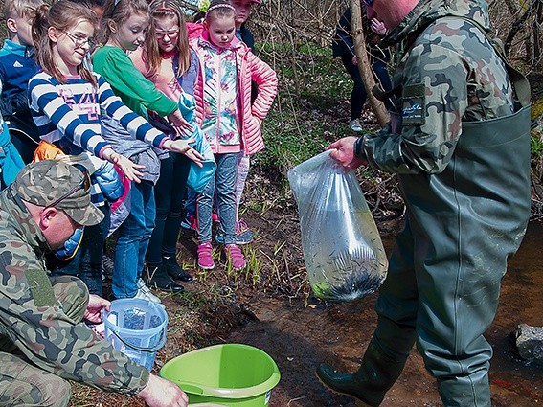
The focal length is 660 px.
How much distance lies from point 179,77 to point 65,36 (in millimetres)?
981

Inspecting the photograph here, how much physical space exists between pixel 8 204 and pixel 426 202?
1.59 metres

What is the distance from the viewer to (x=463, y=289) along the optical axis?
263 cm

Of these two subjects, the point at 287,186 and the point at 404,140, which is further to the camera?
the point at 287,186

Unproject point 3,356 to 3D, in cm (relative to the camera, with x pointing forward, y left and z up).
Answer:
(246, 99, -57)

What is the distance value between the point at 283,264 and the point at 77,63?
7.06 feet

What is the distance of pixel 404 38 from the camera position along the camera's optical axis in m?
2.63

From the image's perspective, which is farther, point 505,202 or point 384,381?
point 384,381

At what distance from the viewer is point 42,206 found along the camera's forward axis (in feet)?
7.75

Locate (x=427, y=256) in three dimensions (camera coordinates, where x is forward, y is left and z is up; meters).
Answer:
(2.67, -0.63, -0.21)

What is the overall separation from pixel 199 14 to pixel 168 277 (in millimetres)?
2463

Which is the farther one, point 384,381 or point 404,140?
point 384,381

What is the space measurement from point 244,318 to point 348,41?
4.80 meters

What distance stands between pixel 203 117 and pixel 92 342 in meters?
2.49

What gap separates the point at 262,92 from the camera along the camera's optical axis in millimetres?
4809

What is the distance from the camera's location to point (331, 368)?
12.1ft

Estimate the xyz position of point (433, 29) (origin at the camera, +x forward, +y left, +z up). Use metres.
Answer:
(2.48, -0.61, 0.65)

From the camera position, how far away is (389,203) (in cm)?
638

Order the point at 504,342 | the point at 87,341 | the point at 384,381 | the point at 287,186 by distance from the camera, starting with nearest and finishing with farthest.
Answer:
1. the point at 87,341
2. the point at 384,381
3. the point at 504,342
4. the point at 287,186

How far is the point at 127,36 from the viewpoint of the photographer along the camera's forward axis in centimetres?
382

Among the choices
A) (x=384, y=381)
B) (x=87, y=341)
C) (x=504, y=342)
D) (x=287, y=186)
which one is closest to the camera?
(x=87, y=341)

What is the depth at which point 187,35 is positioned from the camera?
4241 millimetres

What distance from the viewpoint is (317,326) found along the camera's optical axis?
4245 mm
